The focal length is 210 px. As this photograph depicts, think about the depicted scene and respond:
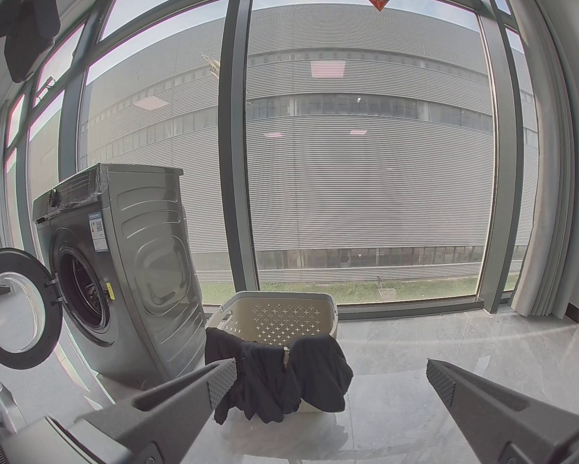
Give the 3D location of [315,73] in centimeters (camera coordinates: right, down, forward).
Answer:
(10.1, -81.5, 92.5)

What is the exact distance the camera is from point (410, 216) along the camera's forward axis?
99.1cm

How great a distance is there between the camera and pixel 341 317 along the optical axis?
3.509 ft

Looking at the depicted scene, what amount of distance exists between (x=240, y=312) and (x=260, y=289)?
46.1cm

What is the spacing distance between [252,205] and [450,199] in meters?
1.095

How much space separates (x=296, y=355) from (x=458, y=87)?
1.496m

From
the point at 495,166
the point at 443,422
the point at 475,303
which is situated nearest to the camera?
the point at 443,422

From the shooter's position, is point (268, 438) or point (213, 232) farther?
point (213, 232)

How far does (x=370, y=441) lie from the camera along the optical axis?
0.397 meters

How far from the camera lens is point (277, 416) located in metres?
0.456

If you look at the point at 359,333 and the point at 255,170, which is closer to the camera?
the point at 359,333

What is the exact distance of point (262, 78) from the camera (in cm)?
97.2

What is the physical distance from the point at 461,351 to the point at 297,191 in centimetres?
114.1

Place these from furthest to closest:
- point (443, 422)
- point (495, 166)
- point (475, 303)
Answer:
point (475, 303)
point (495, 166)
point (443, 422)

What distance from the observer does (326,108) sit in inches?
37.58

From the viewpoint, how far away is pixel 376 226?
1.031 meters

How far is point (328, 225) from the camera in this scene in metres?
1.071

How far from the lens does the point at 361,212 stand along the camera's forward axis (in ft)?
3.382

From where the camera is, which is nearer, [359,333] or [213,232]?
[359,333]

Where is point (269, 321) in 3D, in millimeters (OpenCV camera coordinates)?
(-86, 344, 763)

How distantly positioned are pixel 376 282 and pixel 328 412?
80.2 cm

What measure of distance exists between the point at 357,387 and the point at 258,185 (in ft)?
3.390

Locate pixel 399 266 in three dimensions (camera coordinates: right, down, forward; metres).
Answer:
(0.622, 0.185, 1.049)
